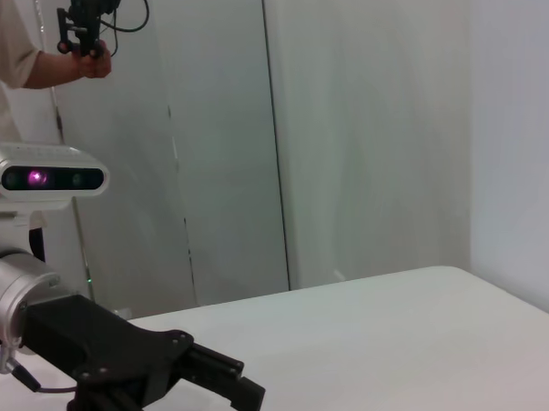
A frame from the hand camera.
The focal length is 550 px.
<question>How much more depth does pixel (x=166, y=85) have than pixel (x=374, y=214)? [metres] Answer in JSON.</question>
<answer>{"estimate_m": 0.51}</answer>
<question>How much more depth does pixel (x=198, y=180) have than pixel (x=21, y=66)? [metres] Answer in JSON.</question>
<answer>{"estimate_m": 0.70}</answer>
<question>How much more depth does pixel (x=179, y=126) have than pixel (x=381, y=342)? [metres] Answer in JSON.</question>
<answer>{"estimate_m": 1.25}</answer>
